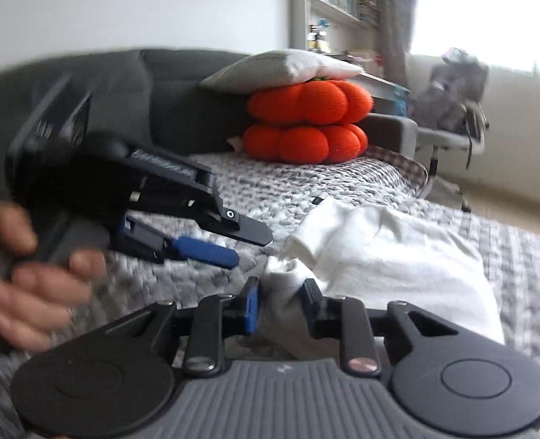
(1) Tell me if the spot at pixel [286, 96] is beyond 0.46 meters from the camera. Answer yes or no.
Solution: Yes
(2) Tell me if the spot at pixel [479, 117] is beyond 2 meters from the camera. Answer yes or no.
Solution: No
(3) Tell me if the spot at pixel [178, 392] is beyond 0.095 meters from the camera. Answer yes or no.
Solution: No
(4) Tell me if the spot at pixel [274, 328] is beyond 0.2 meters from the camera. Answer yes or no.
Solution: No
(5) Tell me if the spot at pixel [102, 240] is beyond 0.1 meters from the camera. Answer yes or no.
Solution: Yes
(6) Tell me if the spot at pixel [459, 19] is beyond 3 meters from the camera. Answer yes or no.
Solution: No
